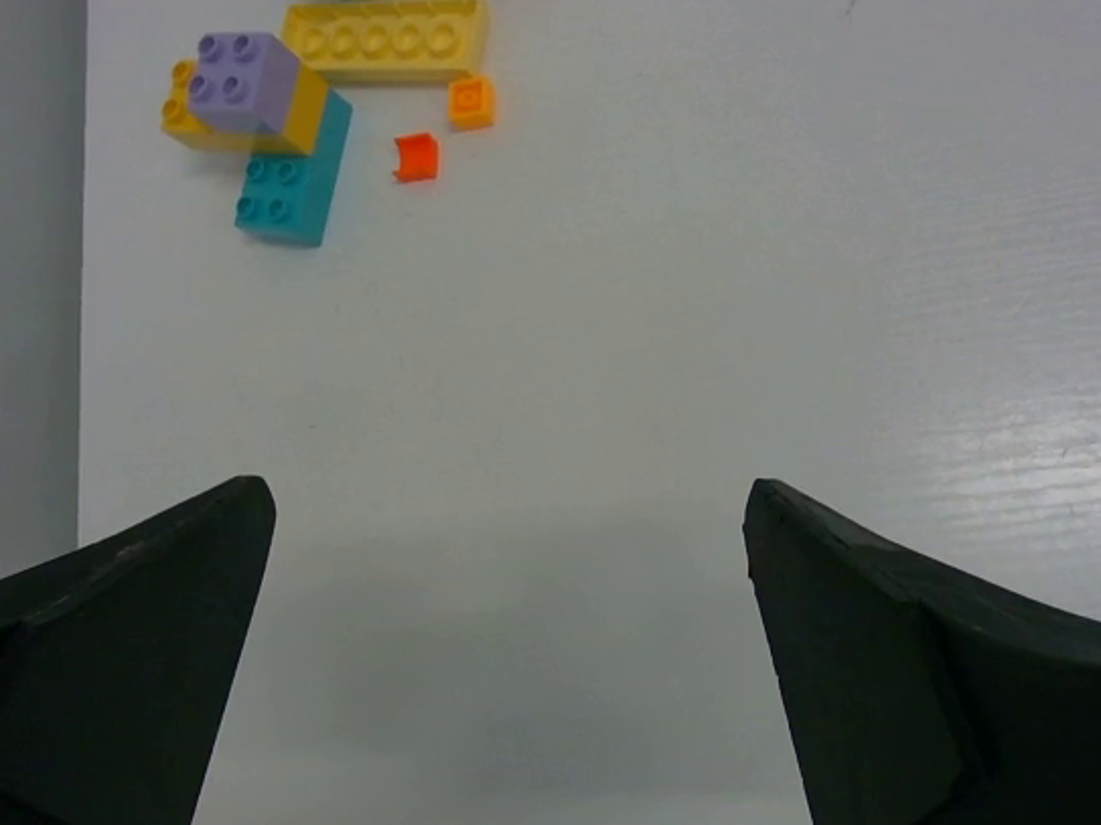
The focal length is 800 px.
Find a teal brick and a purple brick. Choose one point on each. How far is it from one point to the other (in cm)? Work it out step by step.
Teal brick: pixel (288, 193), depth ≈ 32.1 cm
Purple brick: pixel (242, 84), depth ≈ 28.4 cm
Offset across the image ≈ 3.0 cm
Depth offset = 32.1 − 28.4 = 3.7 cm
Distance = √(offset across the image² + depth offset²) = √(3.0² + 3.7²) = 4.8 cm
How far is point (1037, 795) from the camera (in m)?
0.064
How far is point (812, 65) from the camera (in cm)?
27.6
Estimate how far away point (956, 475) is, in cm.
24.2
